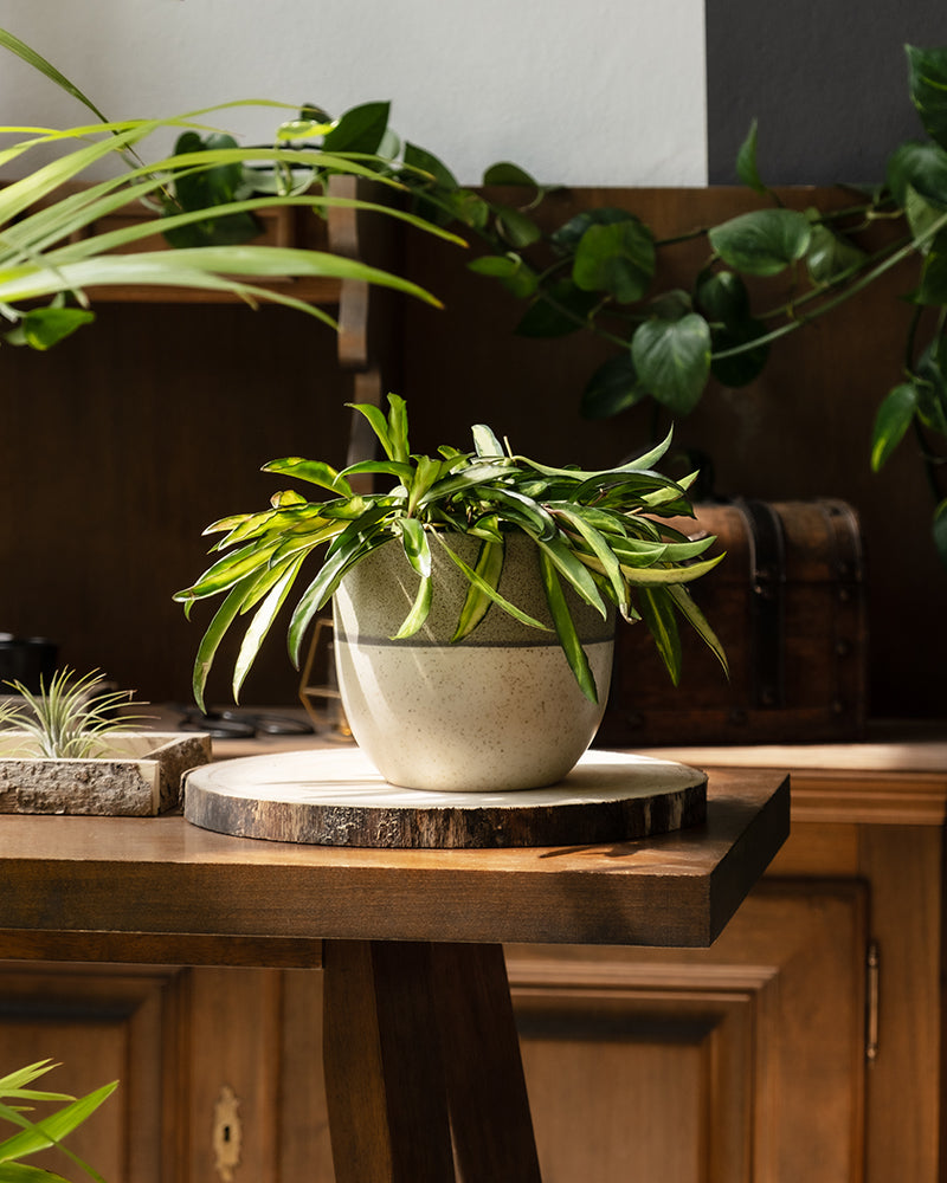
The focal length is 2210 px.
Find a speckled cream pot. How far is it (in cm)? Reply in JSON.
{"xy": [466, 680], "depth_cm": 115.7}
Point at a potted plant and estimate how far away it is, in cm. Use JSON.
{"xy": [464, 599], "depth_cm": 115.7}
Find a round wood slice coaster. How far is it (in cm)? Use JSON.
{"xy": [440, 816], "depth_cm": 110.3}
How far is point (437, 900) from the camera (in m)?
1.045
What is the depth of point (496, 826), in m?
1.108
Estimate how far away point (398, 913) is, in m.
1.047
